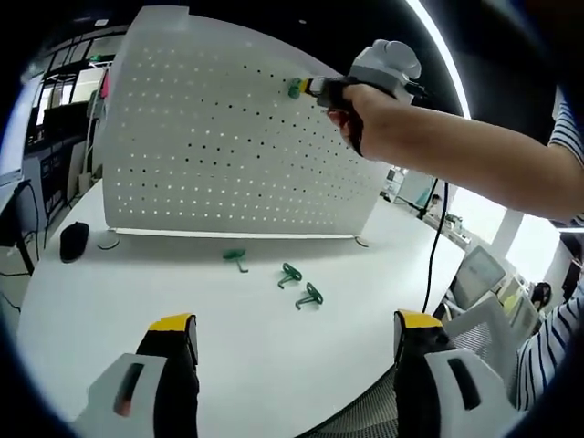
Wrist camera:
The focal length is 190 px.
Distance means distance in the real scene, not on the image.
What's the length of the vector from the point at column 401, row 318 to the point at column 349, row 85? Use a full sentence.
A straight line from the point at column 401, row 318 to the point at column 349, row 85 would be 23.3cm long.

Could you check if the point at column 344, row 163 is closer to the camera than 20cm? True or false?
False.

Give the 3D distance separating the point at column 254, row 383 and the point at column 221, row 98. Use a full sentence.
From the point at column 254, row 383 to the point at column 221, row 98 it is 39.9cm.

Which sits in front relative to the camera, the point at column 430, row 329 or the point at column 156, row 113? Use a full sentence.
Of the point at column 430, row 329 and the point at column 156, row 113, the lower depth value goes to the point at column 430, row 329.

